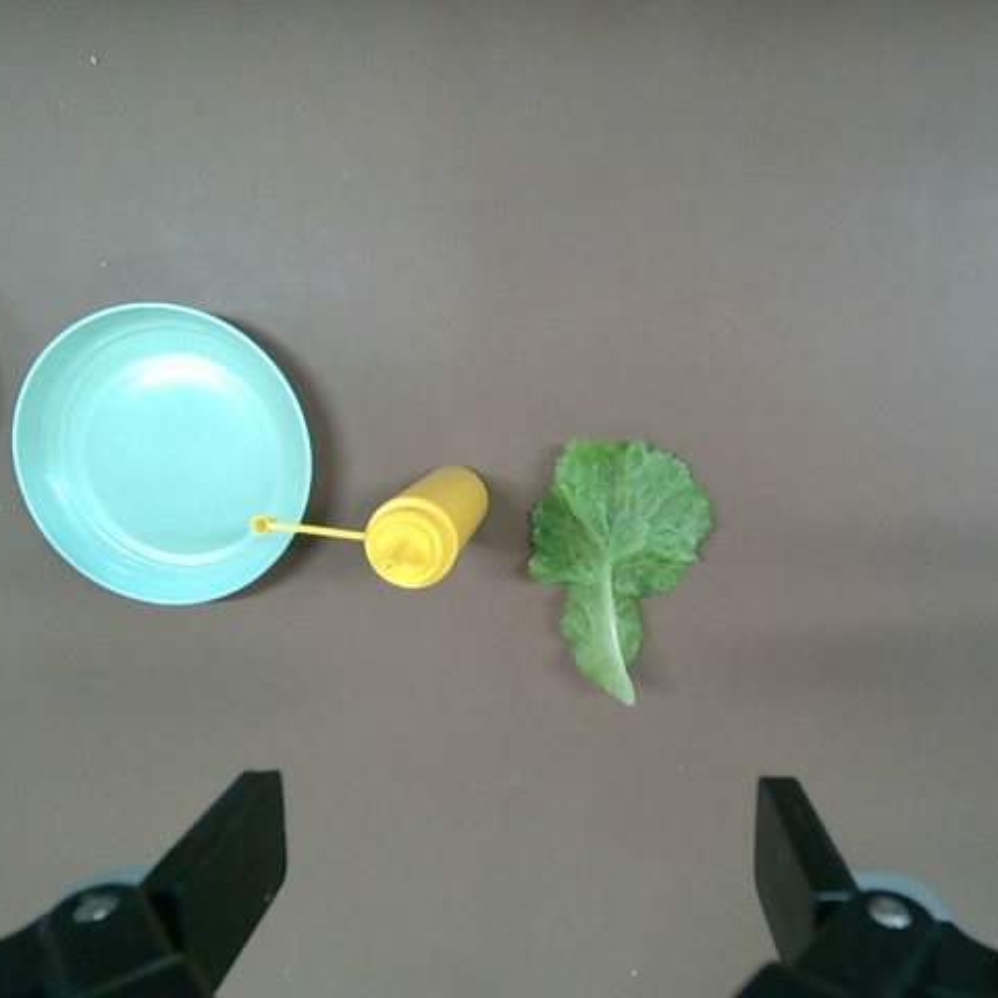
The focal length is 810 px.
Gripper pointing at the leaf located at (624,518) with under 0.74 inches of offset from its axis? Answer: Nope
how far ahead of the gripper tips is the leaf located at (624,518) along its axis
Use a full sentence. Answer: Projected onto the approach axis, the distance from the fingertips to the leaf located at (624,518) comes to 0.368 meters.
